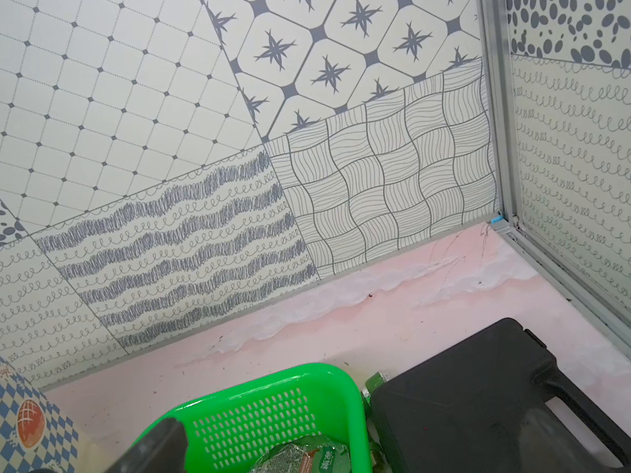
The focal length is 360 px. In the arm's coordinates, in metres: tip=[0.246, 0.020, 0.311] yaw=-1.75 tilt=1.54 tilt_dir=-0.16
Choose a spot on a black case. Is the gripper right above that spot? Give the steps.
Black case: at (531, 441)
Spot straight below the gripper: below the picture
Gap right in the picture ≈ 0.045 m
Gap up in the picture ≈ -0.005 m (measured in the arm's xy plane; from this camera angle, the point appears above the landing spot)
Picture right, in the arm's axes = (cos(yaw), sin(yaw)) = (cos(-1.75), sin(-1.75)) = (-0.178, -0.984)
Picture up, in the arm's axes = (-sin(yaw), cos(yaw)) = (0.984, -0.178)
Move = gap right × picture right + gap up × picture up = 0.045 × (-0.178, -0.984) + (-0.005) × (0.984, -0.178) = (-0.013, -0.043) m
New position = tip + move = (0.246, 0.020) + (-0.013, -0.043) = (0.233, -0.023) m
Distance to move = √((-0.013)² + (-0.043)²) = 0.045 m
Lined up (within 0.02 m)? 0.045 ≥ 0.02, so no
